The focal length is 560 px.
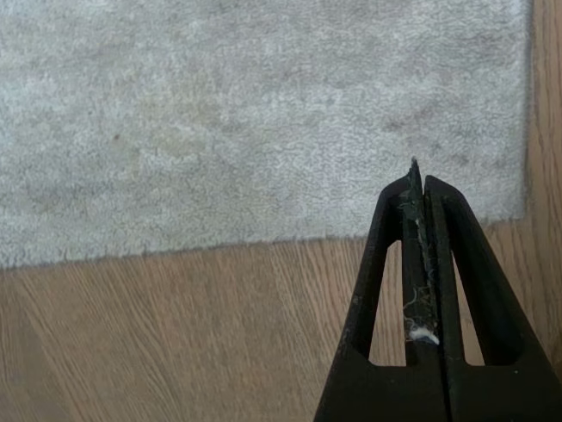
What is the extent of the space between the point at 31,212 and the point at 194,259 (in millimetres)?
150

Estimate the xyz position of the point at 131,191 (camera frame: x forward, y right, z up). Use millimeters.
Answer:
(509, -127, 16)

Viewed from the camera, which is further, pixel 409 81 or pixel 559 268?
pixel 559 268

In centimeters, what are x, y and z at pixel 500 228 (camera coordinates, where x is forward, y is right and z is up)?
(47.1, 19.6, -1.6)

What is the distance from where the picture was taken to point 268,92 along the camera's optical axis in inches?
17.72

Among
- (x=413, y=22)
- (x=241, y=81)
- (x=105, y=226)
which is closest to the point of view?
(x=413, y=22)

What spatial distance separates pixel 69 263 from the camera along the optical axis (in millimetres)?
561

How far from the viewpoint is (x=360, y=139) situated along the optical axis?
1.465ft

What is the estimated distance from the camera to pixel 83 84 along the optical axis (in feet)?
1.568

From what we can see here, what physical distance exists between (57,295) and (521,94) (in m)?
0.472

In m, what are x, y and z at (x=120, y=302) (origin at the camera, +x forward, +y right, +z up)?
(0.569, -0.152, -0.090)

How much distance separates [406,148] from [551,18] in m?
0.148

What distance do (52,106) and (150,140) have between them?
0.082 metres

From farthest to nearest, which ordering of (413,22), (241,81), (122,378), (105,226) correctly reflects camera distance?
(122,378) > (105,226) > (241,81) > (413,22)

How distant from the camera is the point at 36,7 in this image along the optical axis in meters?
0.461

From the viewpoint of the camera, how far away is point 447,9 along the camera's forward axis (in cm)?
39.9

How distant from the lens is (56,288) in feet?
1.901

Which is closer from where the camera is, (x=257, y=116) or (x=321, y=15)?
(x=321, y=15)

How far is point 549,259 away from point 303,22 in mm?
297

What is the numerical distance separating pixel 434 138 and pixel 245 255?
0.202 m

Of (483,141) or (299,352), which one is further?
(299,352)

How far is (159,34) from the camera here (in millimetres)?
449

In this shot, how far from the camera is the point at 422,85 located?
421mm
